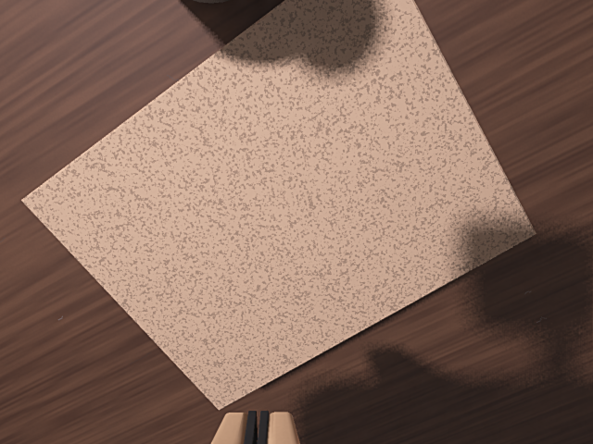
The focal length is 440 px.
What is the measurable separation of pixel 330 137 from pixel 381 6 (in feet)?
0.163

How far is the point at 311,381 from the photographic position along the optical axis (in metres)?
0.280

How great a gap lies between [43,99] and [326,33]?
5.90 inches

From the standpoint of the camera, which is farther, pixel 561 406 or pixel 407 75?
pixel 561 406

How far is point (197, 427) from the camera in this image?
0.293 m

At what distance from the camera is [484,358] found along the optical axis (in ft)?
0.897

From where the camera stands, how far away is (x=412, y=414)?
0.289 metres

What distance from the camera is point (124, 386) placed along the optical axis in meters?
0.281

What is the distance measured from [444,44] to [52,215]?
7.65 inches

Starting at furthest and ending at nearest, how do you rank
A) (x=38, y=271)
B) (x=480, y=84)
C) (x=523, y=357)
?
(x=523, y=357), (x=38, y=271), (x=480, y=84)

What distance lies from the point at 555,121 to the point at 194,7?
0.614 feet

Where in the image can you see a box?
(287,193)

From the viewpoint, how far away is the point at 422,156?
17.6cm

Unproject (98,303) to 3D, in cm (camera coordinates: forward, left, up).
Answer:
(26.0, 11.7, -4.9)

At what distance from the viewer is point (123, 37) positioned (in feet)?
0.684

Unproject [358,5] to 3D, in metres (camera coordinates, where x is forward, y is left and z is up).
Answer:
(0.157, -0.022, 0.078)

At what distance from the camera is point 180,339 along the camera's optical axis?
207mm

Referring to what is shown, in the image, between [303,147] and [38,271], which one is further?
[38,271]
